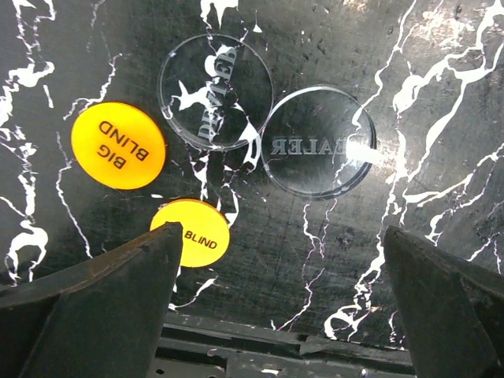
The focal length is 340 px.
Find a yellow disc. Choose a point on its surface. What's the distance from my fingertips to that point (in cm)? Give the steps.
Where the fingertips would meet: pixel (281, 232), depth ≈ 14.9 cm
Yellow disc: pixel (117, 143), depth ≈ 18.2 cm
Forward = object depth - fingertip depth = 18.2 - 14.9 = 3.3 cm
Right of the fingertips ≈ -8.8 cm
Down from the fingertips ≈ -4.4 cm
Distance = √(forward² + right² + down²) = √(3.3² + (-8.8)² + (-4.4)²) = 10.4 cm
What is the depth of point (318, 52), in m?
0.170
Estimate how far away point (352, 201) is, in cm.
20.8
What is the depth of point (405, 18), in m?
0.165
